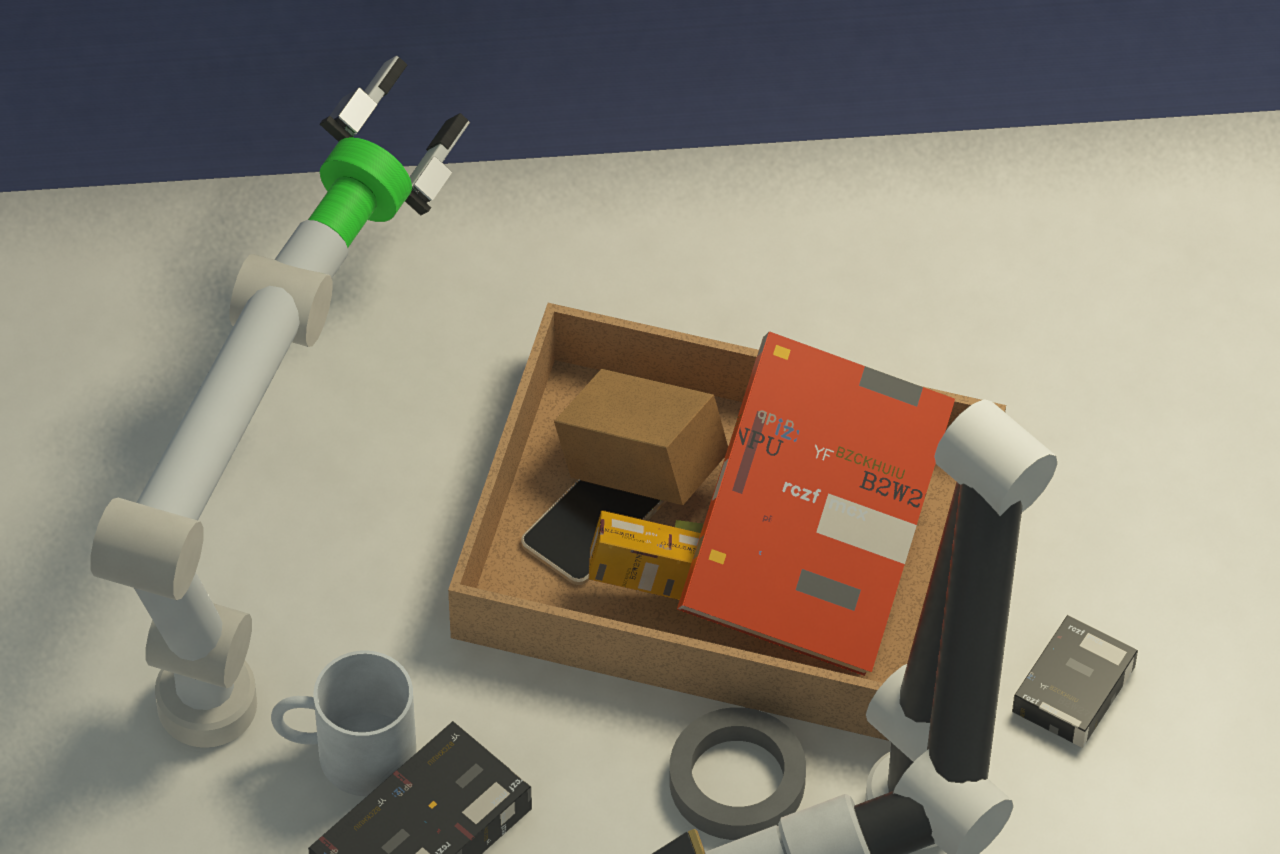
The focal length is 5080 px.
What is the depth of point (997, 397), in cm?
435.8
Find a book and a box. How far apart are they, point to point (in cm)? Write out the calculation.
Book: pixel (816, 504), depth: about 416.9 cm
Box: pixel (642, 436), depth: about 420.8 cm
Gap in the image plane: about 15.3 cm
Depth gap = 420.8 - 416.9 = 3.9 cm
Straight-line distance = sqrt(gap in the image plane^2 + depth gap^2) = sqrt(15.3^2 + 3.9^2) = 15.8 cm
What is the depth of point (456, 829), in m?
4.074
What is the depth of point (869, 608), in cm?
416.1
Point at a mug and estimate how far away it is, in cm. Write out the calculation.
Position in the image: (357, 720)
Opposite edges: (319, 675), (399, 767)
Size in the image = sqrt((399 - 319)^2 + (767 - 675)^2) = 122 px
Actual size: about 9.9 cm
Distance from the camera = focal length * actual size / size in the image = 5080 * 9.9 / 122 = 412.2 cm
